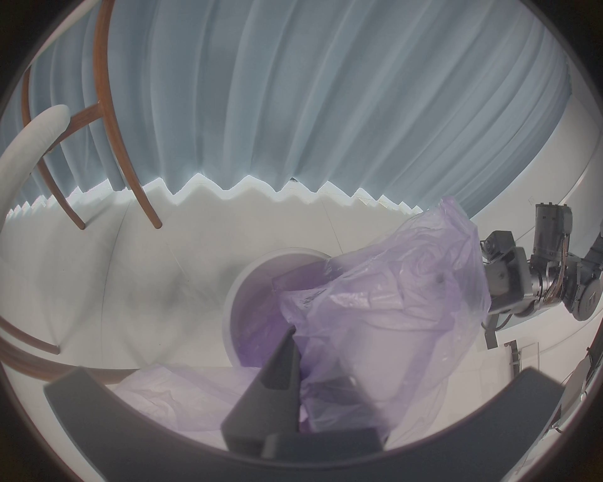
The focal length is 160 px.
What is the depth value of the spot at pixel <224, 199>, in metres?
It's about 0.540 m away.
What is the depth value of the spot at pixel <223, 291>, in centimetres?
Somewhere near 39.8 cm.
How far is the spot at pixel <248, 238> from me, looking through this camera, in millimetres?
501 mm or so.
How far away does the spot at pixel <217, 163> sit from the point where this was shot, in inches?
The spot at pixel <217, 163> sits about 17.7 in away.
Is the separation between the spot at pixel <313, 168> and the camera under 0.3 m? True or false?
false
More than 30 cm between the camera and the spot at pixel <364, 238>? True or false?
true
